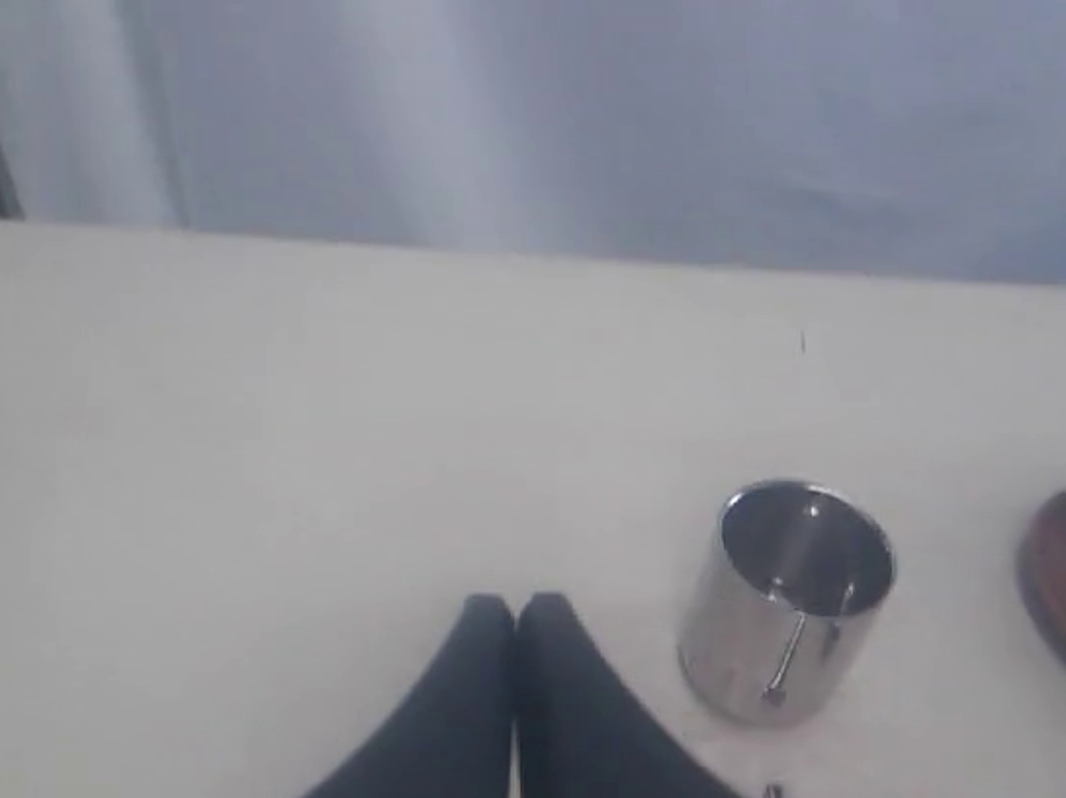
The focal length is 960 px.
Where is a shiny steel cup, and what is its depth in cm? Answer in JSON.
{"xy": [797, 577], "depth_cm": 42.3}
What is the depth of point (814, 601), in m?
0.423
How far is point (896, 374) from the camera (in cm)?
58.0
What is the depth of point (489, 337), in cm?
56.9
